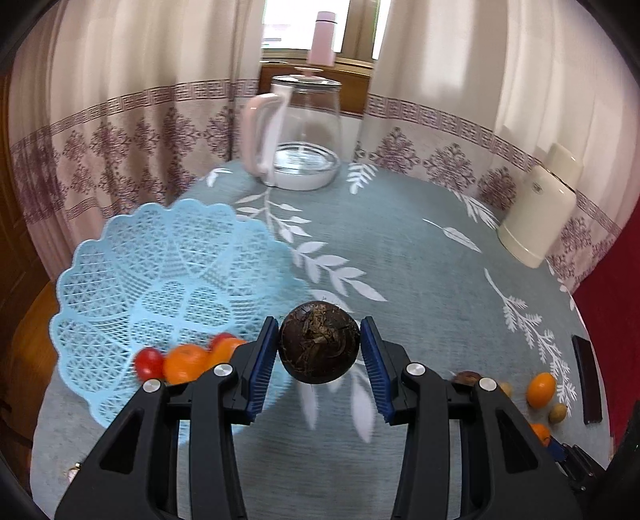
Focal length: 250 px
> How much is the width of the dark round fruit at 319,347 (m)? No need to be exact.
0.04 m
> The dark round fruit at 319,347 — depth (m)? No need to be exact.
0.10 m
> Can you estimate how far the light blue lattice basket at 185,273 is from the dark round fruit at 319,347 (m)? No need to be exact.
0.19 m
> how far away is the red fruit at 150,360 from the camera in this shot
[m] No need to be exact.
0.14 m
